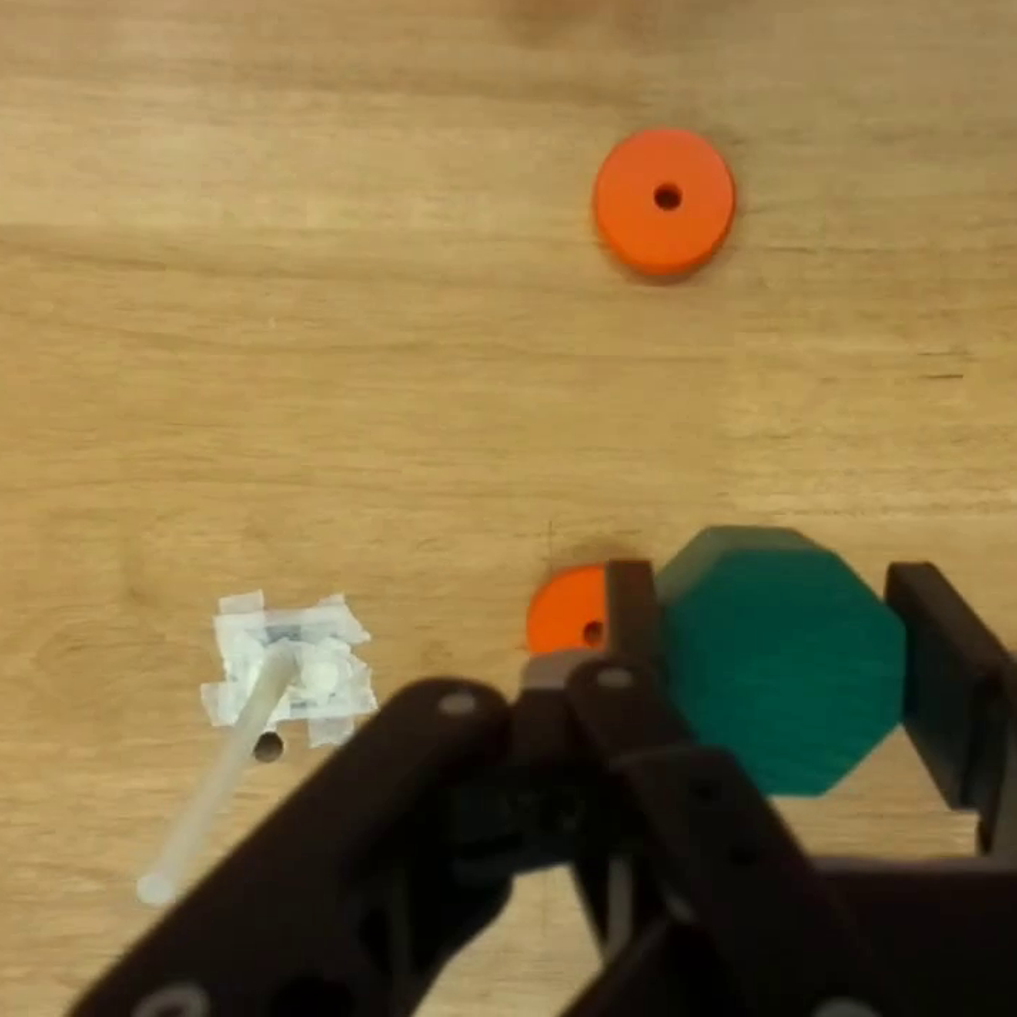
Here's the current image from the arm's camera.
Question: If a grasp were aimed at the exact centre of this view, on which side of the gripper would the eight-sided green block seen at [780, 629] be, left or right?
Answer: Right.

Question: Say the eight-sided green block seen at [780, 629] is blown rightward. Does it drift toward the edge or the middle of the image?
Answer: The edge.

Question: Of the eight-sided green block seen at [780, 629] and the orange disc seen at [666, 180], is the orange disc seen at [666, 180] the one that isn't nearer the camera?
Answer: Yes.

